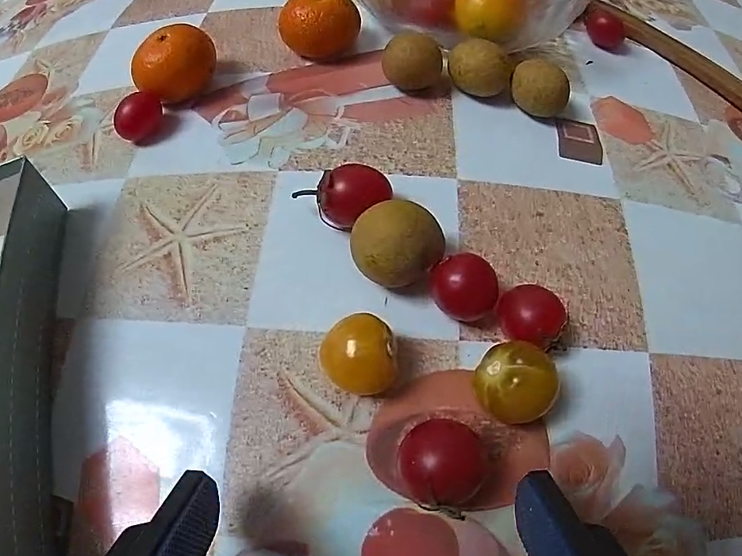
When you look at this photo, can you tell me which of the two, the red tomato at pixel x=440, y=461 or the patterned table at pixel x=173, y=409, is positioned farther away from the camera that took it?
the patterned table
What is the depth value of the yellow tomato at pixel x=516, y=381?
123 mm
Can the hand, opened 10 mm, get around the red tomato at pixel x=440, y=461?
no
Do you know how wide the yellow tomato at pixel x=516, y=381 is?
23 mm
